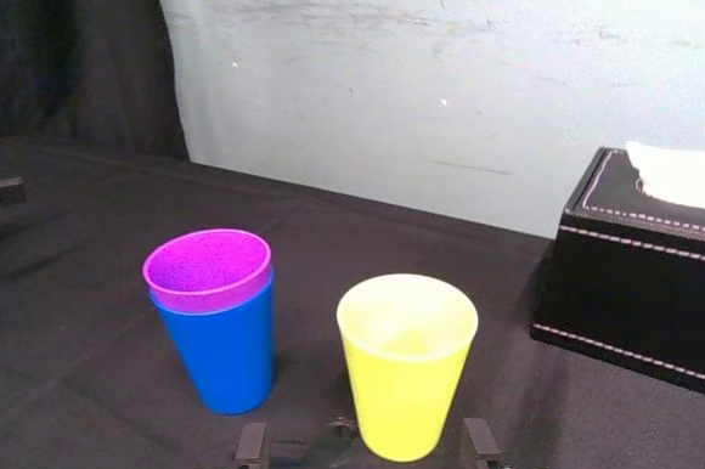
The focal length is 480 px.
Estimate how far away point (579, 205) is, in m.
0.28
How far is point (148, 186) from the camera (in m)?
0.58
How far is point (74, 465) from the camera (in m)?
0.25
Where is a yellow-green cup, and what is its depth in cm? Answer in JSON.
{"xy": [405, 363], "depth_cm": 19.6}
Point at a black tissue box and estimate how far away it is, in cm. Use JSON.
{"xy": [646, 276], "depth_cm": 26.3}
